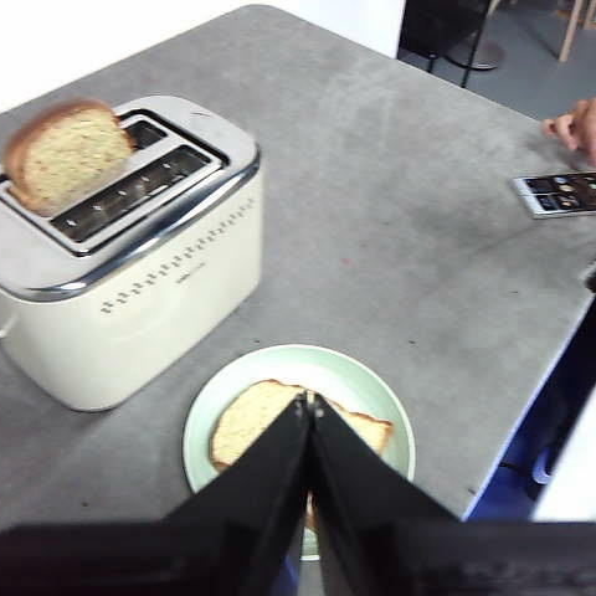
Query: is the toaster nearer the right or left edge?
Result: left
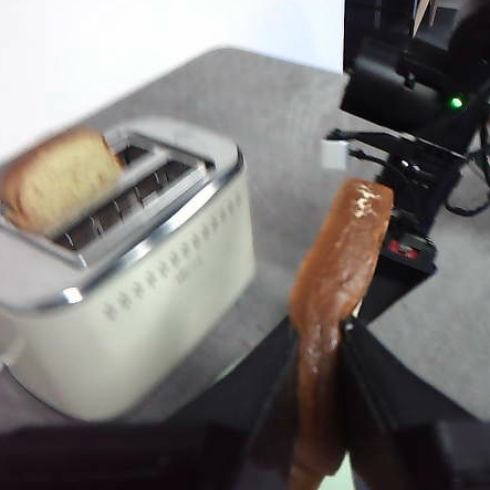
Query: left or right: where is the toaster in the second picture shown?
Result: left
